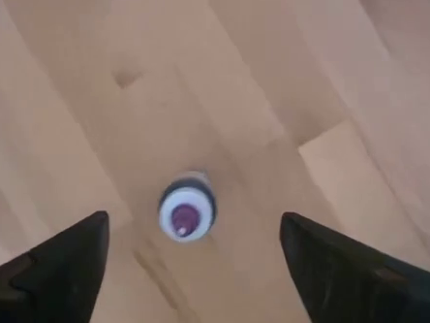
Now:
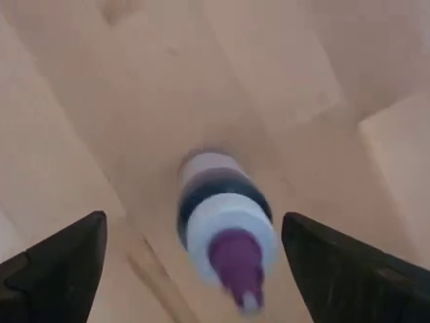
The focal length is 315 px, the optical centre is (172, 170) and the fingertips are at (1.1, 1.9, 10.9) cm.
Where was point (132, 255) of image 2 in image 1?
[138, 250]
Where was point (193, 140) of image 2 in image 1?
[178, 163]
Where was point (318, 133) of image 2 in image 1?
[268, 156]
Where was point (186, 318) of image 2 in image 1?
[181, 304]
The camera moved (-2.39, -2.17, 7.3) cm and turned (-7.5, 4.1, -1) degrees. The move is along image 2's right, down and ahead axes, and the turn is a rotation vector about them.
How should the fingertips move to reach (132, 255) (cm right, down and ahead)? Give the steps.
Match in image 1: (138, 250)
Lens distortion: small
With the camera's turn undone = (138, 250) rotated by (7.5, -4.1, 1) degrees = (115, 207)
Parallax in y = 207 - 255 = -48 px
Pixels from centre = 207 - 170 = 37 px
Depth = (focal length * move down - pixels from centre * move ahead) / parallax = (315 * (-2.17) - 37 * 7.3) / (-48) = (-683.55 - 270.1) / (-48) = -953.65 / (-48) = 19.9 cm
Right of the camera = (x - centre x) * depth / focal length = (132 - 172) * 19.9 / 315 = -2.5 cm
Down from the camera = (y - centre y) * depth / focal length = (255 - 170) * 19.9 / 315 = 5.4 cm
From the fingertips = (right, down, depth) - fingertips = (-2.5, 5.4, 19.9) - (1.1, 1.9, 10.9) = (-3.6, 3.5, 9.0) cm
Is that point where the fingertips would close? no
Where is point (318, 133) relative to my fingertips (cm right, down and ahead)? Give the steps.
Match in image 1: (268, 156)
Lens distortion: small
With the camera's turn undone = (268, 156) rotated by (7.5, -4.1, 1) degrees = (246, 116)
Parallax in x = 246 - 318 = -72 px
Pixels from centre = 246 - 172 = 74 px
Depth = (focal length * move right - pixels from centre * move ahead) / parallax = (315 * (-2.39) - 74 * 7.3) / (-72) = (-752.85 - 540.2) / (-72) = -1293.05 / (-72) = 18.0 cm
Right of the camera = (x - centre x) * depth / focal length = (318 - 172) * 18.0 / 315 = 8.3 cm
Down from the camera = (y - centre y) * depth / focal length = (133 - 170) * 18.0 / 315 = -2.1 cm
From the fingertips = (right, down, depth) - fingertips = (8.3, -2.1, 18.0) - (1.1, 1.9, 10.9) = (7.2, -4.0, 7.1) cm
Is that point where the fingertips would close? no
